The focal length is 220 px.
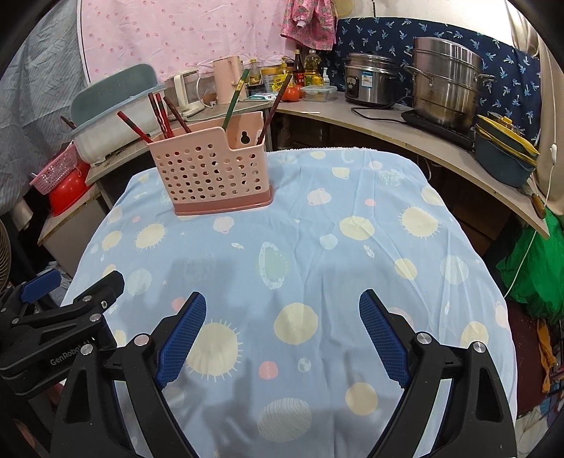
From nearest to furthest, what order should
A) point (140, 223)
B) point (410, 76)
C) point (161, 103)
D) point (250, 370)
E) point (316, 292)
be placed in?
point (250, 370) → point (316, 292) → point (161, 103) → point (140, 223) → point (410, 76)

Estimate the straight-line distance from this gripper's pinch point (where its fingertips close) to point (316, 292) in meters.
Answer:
0.12

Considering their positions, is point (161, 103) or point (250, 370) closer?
point (250, 370)

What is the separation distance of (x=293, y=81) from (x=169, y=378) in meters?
1.24

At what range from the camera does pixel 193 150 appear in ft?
0.93

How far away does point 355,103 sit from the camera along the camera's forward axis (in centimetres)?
84.1

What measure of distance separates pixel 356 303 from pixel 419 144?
1.730 feet

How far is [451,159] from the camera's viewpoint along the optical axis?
434 millimetres

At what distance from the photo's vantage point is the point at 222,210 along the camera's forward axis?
1.179 ft

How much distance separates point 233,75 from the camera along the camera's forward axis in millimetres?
779

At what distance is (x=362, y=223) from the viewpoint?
12.09 inches

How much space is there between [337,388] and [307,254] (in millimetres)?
166

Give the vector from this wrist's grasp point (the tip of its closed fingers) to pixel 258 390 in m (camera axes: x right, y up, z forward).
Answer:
(-0.025, -0.108, 0.039)

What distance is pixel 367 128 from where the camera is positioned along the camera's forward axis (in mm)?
577

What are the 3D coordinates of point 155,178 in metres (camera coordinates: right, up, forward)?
(-0.326, 0.150, 0.477)

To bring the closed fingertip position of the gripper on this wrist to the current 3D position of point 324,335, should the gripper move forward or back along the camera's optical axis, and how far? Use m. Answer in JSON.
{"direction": "forward", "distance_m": 0.074}

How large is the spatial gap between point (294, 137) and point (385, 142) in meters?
0.55

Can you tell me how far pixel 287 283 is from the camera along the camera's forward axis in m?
0.25

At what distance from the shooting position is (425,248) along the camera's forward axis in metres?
0.26

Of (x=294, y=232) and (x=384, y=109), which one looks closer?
(x=294, y=232)

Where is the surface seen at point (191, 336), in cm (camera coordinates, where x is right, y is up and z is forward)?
(-4.4, -4.8, 9.1)

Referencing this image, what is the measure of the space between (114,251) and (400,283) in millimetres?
462

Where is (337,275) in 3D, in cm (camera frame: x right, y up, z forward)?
(6.4, -4.6, 25.3)

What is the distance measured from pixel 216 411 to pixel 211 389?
2.4 cm

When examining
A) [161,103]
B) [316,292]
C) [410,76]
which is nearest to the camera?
[316,292]

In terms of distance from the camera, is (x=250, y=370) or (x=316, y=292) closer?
(x=250, y=370)

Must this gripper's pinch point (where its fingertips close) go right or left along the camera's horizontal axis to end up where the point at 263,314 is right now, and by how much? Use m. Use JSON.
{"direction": "left", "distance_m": 0.023}
